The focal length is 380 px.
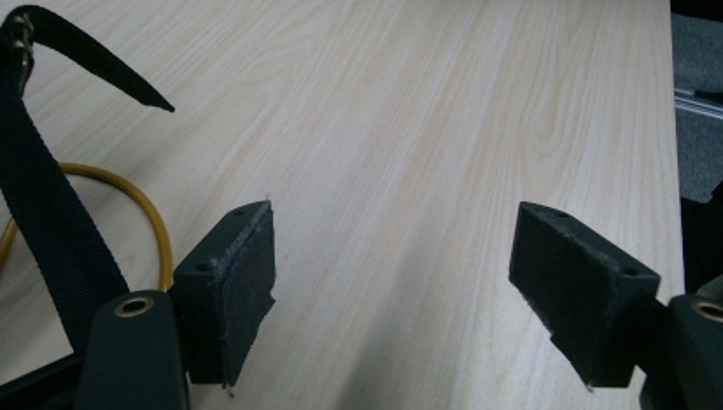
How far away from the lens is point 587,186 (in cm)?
19.8

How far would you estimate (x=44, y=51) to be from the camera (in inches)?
10.05

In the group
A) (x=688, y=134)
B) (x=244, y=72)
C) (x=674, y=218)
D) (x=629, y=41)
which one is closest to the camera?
(x=674, y=218)

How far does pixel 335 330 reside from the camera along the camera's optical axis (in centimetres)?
15.9

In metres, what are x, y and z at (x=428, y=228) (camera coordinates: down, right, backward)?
(0.011, 0.032, -0.185)

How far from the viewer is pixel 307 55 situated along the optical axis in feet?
0.836

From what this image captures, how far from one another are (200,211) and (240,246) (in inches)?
4.89

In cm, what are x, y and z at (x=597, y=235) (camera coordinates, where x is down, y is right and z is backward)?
(0.7, 5.2, -8.4)

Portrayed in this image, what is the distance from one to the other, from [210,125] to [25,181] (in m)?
0.135

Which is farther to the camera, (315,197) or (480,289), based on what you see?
(315,197)

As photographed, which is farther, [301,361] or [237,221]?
[301,361]

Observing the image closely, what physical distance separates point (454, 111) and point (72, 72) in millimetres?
246

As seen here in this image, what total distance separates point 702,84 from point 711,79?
0.169ft

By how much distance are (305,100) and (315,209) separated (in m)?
0.078

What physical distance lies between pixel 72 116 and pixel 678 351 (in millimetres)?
286

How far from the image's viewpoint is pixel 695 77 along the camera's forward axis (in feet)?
4.270

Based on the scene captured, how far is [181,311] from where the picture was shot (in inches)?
2.70

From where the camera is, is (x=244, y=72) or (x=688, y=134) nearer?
(x=244, y=72)

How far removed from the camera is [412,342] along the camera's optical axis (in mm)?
157

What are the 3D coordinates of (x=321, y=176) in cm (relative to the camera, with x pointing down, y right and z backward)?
(-1.5, -2.1, -20.1)

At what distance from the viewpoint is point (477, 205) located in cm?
19.2

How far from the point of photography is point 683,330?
0.202 feet

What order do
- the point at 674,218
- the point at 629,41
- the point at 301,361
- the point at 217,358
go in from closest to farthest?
the point at 217,358 → the point at 301,361 → the point at 674,218 → the point at 629,41
